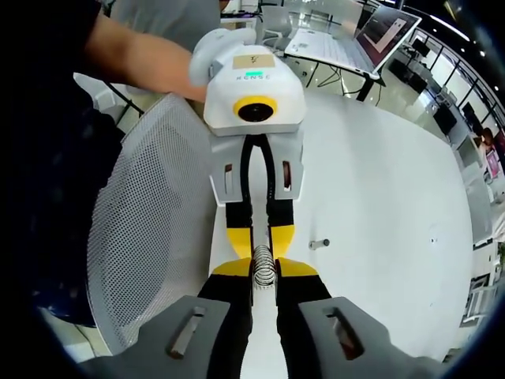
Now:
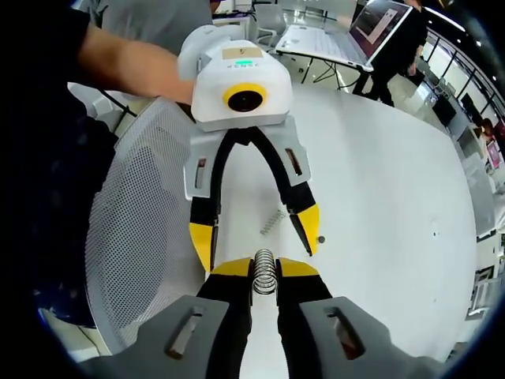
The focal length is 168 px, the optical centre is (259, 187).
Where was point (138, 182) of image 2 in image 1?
[144, 179]
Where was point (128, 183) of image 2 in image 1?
[134, 180]
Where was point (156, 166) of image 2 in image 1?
[162, 163]
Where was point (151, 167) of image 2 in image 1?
[159, 165]
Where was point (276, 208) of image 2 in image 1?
hidden
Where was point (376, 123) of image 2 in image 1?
[379, 130]
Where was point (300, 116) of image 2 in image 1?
[305, 120]
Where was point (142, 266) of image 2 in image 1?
[145, 265]
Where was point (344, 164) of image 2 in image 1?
[347, 169]
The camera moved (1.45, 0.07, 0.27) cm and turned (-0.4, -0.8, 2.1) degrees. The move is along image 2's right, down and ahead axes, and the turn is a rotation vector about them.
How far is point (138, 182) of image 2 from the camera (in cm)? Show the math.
In image 1: (144, 179)
Lens distortion: too large to triangulate
Estimated depth ~ 19.2 cm
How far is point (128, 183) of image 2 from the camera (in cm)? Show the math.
In image 1: (134, 180)
Lens distortion: too large to triangulate
Estimated depth ~ 17.6 cm
